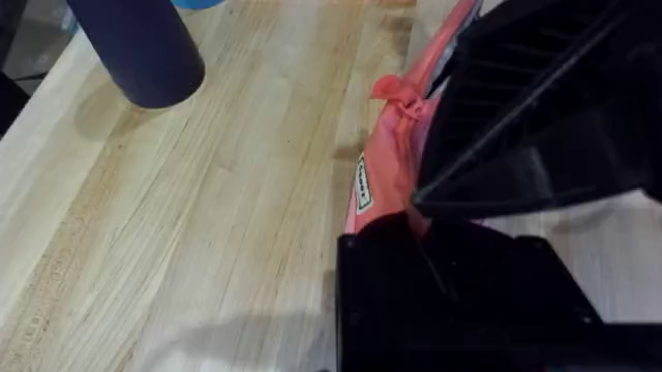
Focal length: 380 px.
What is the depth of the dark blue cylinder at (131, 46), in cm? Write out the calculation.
Actual size ≈ 6.7 cm
Endpoints: (103, 63), (179, 19)
Size in pixels = √((179 - 103)² + (63 - 19)²) = 88 px
Distance = focal length × actual size / size in pixels = 380 × 6.7 / 88 = 28.9 cm
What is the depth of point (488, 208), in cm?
13.7
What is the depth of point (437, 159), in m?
0.161
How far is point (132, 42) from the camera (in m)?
0.272
